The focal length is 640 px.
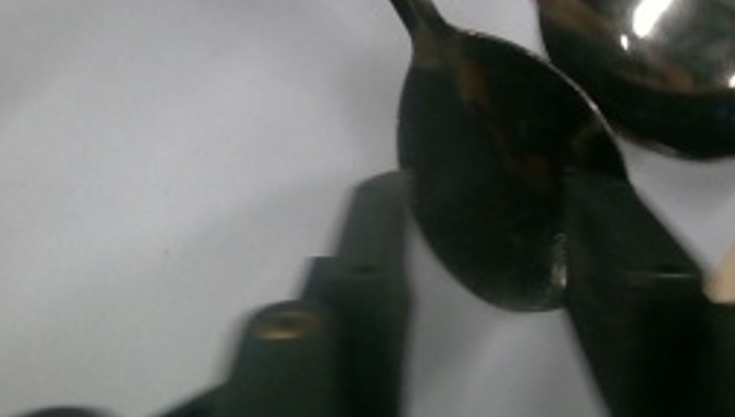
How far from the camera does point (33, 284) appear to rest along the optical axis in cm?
10.8

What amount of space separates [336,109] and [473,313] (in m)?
0.04

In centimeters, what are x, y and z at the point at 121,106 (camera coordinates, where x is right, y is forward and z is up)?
(-4.3, 11.4, 1.8)

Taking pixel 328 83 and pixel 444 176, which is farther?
pixel 328 83

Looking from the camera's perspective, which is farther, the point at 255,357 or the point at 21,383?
the point at 21,383

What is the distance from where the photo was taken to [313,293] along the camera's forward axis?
75 millimetres

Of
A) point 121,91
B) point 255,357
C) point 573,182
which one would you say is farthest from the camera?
point 121,91

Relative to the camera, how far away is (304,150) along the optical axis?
0.12 m

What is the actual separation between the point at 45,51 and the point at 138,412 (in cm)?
6.4

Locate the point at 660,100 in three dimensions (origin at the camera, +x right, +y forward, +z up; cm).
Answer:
(5.3, 10.8, 1.9)

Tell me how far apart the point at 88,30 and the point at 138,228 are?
3.7cm

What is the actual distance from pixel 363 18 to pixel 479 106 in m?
0.04

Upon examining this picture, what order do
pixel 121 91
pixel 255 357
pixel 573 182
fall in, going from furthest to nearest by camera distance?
1. pixel 121 91
2. pixel 573 182
3. pixel 255 357

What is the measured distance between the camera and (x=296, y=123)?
0.12 m

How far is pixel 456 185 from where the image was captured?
0.09 meters

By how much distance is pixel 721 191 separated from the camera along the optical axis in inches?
4.83

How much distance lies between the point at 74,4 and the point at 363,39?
2.04 inches

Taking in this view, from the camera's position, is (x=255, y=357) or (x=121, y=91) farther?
(x=121, y=91)

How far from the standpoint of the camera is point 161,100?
4.53 inches

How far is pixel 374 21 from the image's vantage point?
0.12 metres

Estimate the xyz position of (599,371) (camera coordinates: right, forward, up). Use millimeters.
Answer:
(30, 79, -21)

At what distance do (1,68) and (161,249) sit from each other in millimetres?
42

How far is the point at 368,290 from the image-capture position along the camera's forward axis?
7.2cm
